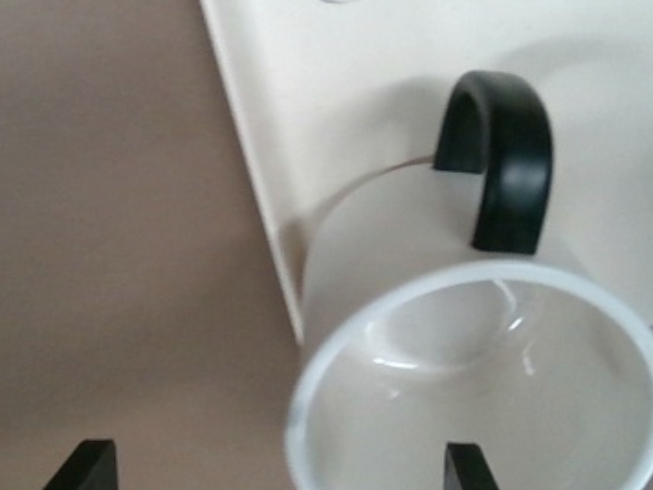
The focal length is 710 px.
Seen from the camera, the black loop handle at column 505, row 158 lies at a depth of 15.7 centimeters.
The white cup at column 479, row 412 has a depth from the camera of 25.0 centimeters.
Along the viewing axis, the point at column 235, row 180 lies beyond the point at column 213, row 24 by 3.3 centimeters.
In this photo, of the point at column 641, row 356 and the point at column 398, row 138, the one closer to the camera is the point at column 641, row 356.
From the viewpoint of this photo, the point at column 279, row 322 is 26.1 centimeters away.
